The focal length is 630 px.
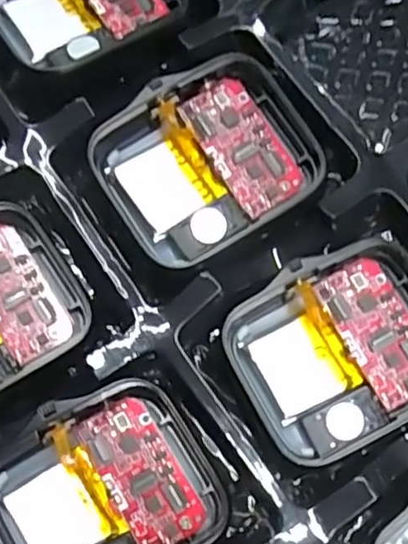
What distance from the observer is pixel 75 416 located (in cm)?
11.9

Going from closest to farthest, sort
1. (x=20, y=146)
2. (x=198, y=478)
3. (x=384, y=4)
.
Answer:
(x=198, y=478) < (x=20, y=146) < (x=384, y=4)

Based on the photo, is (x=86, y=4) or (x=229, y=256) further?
(x=86, y=4)

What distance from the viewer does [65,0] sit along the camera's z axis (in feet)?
0.53

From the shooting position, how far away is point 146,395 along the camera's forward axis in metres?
0.12

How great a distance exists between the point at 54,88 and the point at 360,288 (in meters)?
0.08

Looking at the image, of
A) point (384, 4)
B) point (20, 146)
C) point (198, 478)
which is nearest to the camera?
point (198, 478)

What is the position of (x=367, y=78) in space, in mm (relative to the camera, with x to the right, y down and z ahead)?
(37, -42, 153)

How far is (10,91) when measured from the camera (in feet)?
0.49

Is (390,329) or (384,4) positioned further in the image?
(384,4)

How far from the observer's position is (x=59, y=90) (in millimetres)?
147

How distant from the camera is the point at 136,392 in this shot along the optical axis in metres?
0.12

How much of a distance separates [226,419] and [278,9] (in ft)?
0.31

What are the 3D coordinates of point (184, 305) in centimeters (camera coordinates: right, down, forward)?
(-0.4, 0.7, 12.7)

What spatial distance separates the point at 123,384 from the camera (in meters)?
0.12

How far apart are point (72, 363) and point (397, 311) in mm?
67

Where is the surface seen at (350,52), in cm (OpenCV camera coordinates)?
(3.4, -4.8, 15.7)

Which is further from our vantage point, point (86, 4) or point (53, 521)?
point (86, 4)

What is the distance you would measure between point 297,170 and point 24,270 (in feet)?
0.20

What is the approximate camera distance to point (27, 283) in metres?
0.14

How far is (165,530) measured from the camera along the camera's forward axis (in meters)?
0.11

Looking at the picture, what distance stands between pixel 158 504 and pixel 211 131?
0.257 feet
